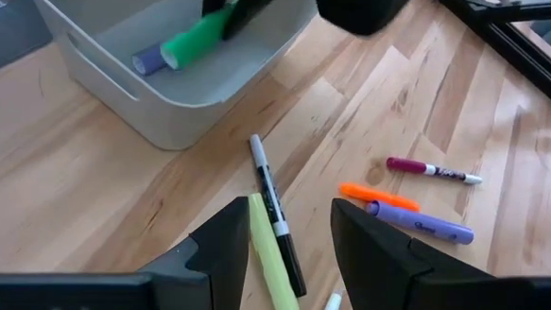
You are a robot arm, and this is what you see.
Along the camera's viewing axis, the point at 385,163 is 33.1 centimeters out.
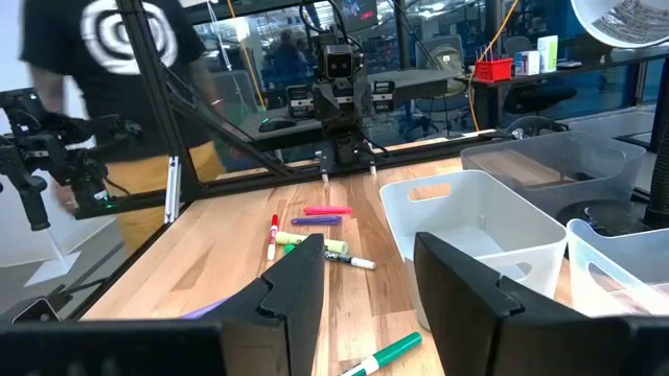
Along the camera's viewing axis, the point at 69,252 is 283.3 centimeters out.
